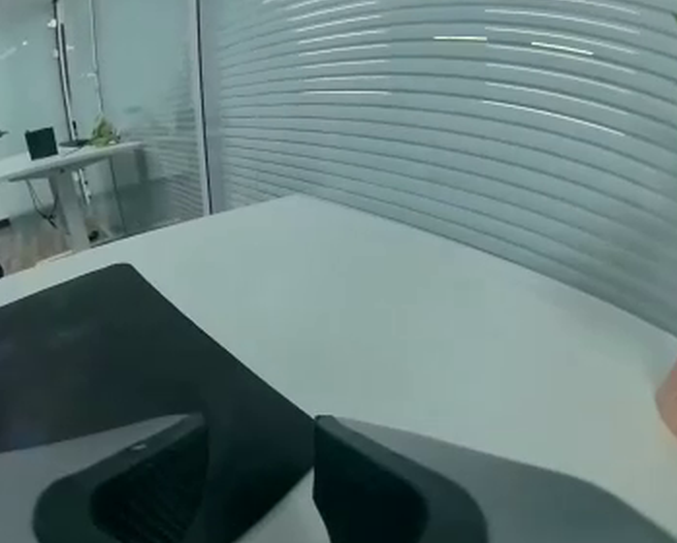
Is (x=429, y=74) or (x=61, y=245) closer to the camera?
(x=429, y=74)

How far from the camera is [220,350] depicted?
18.0cm

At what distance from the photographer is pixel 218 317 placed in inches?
8.22

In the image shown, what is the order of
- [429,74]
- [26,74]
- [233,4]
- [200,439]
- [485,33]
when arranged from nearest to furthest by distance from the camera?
[200,439], [485,33], [429,74], [233,4], [26,74]

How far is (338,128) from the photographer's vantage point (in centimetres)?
45.4

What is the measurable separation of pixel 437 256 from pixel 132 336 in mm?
318

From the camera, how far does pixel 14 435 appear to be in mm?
87

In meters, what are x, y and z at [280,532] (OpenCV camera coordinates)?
(-0.018, 0.109, 0.097)

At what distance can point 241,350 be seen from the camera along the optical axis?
0.603 feet

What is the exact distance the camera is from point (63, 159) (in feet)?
2.258

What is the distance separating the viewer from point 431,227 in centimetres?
41.5

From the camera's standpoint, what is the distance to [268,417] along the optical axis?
144 mm

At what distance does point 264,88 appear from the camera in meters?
0.509

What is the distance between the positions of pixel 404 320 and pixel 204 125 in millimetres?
684

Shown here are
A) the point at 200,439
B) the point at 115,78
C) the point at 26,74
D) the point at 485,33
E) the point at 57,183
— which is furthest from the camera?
the point at 26,74

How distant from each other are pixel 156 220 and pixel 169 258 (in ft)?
3.293

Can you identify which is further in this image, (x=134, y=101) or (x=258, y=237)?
(x=134, y=101)

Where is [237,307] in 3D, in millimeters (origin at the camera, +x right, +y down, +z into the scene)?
(-79, 29, 222)

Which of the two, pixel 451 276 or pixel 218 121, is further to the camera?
pixel 218 121

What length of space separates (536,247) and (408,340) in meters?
0.241

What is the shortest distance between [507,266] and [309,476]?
0.323 meters

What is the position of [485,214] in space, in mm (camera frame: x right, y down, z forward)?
(188, -71, 368)

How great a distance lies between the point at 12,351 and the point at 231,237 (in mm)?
257
